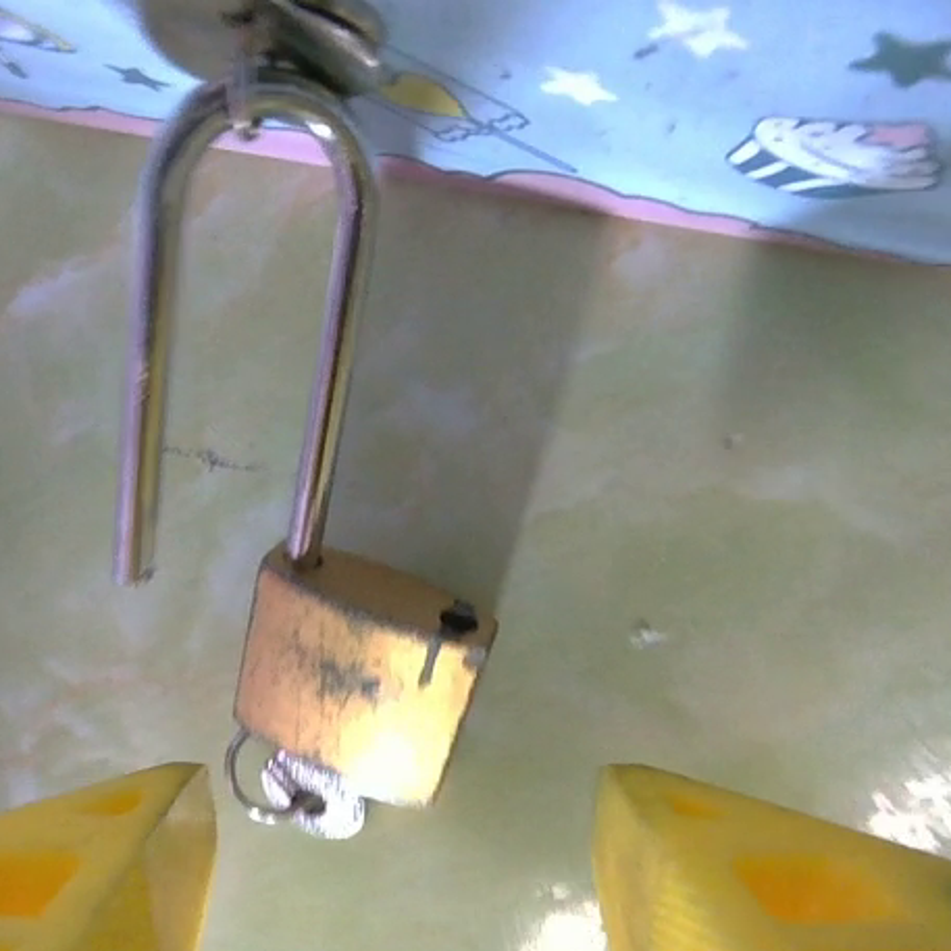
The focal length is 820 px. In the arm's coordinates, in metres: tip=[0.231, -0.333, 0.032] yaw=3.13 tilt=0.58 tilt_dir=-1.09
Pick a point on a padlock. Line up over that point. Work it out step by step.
Padlock: at (365, 656)
Going straight down, the gripper lands at: (412, 743)
Gap right in the picture ≈ -0.005 m
Gap up in the picture ≈ 0.011 m
Picture right, in the arm's axes = (cos(yaw), sin(yaw)) = (cos(3.13), sin(3.13)) = (-1.000, 0.012)
Picture up, in the arm's axes = (-sin(yaw), cos(yaw)) = (-0.012, -1.000)
Move = gap right × picture right + gap up × picture up = -0.005 × (-1.000, 0.012) + 0.011 × (-0.012, -1.000) = (0.005, -0.011) m
Target = tip + move = (0.231, -0.333) + (0.005, -0.011) = (0.236, -0.344) m
Length of the move = √(0.005² + (-0.011)²) = 0.012 m
Lined up already (within 0.02 m)? 0.012 < 0.02, so yes
